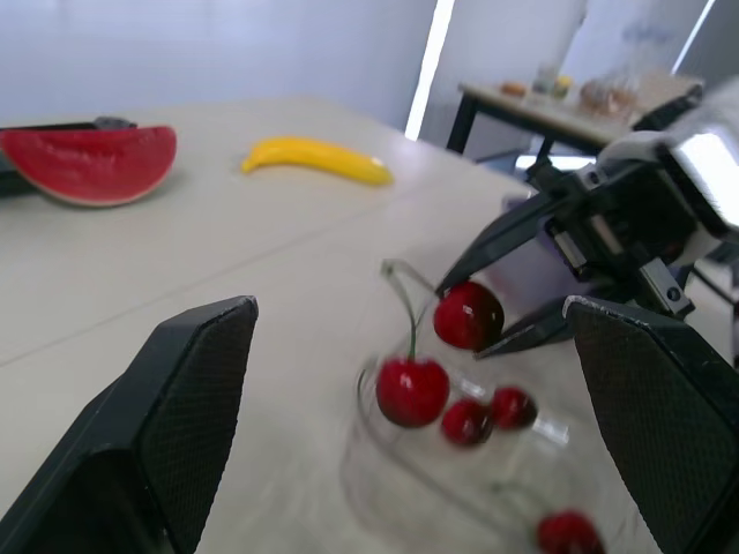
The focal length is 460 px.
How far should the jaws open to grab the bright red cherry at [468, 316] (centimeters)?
2.9 cm.
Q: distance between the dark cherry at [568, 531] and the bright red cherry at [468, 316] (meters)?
0.131 m.
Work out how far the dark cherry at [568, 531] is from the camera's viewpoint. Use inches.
8.9 in.
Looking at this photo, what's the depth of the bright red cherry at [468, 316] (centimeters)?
19.2 cm.
